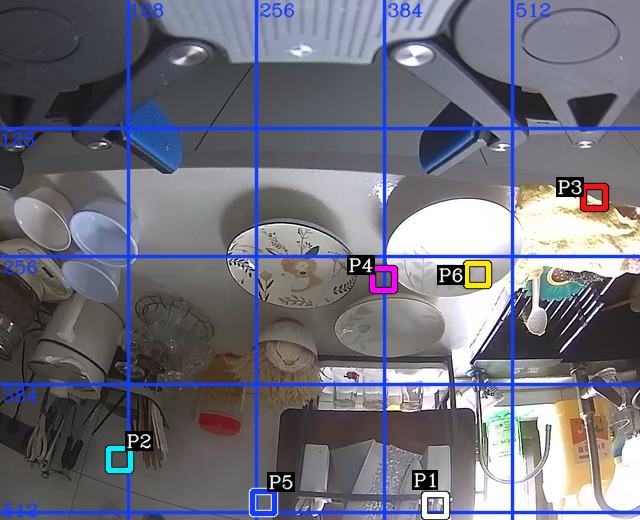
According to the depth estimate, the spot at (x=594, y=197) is 41.9 centimeters from the camera.
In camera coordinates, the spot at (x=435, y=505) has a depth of 55.4 centimeters.
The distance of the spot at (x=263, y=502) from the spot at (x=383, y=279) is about 54.4 centimeters.
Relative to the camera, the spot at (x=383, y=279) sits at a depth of 59.0 centimeters.
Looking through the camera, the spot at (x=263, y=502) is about 70.3 centimeters away.
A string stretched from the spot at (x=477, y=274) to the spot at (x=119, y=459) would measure 86.1 centimeters.
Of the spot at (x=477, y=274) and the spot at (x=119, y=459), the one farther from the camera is the spot at (x=119, y=459).
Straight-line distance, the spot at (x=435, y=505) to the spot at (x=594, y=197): 55.0 centimeters.
